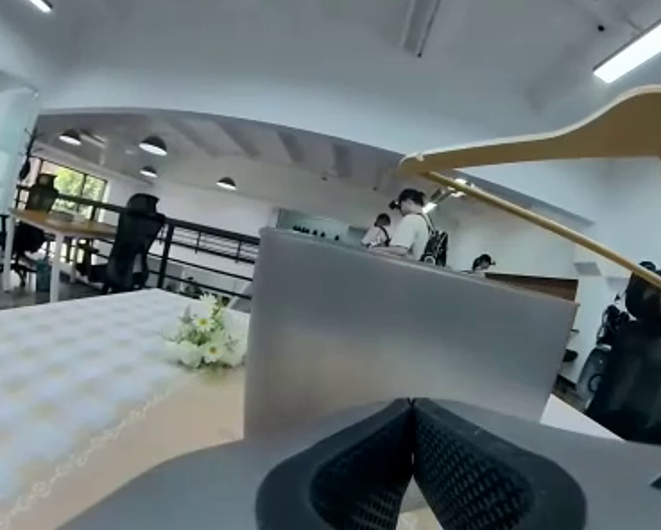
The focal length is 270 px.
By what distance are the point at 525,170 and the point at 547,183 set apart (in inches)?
14.79

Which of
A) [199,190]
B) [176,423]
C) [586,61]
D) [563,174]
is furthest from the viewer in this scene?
[199,190]

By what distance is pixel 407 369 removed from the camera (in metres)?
0.194

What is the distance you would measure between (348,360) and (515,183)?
12.046 ft

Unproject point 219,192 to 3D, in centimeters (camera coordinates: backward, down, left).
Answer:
(-582.2, -152.6, 241.0)

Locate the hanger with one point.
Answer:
[643,136]

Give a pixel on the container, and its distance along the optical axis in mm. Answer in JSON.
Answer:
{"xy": [411, 335], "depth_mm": 191}

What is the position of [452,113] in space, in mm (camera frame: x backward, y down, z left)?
(-2894, -1938, -1424)

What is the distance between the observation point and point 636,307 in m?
0.530

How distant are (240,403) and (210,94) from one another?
3.917 m

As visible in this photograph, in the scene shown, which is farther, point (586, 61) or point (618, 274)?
point (618, 274)

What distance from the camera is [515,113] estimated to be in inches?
109.03

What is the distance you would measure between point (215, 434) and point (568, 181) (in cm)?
437.2

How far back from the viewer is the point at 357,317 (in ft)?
0.604

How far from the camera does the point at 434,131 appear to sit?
2936mm

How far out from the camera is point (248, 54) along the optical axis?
310.0 cm

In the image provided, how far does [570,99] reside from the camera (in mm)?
2345

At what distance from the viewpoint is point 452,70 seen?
2817 millimetres

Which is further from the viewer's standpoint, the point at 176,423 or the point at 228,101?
the point at 228,101
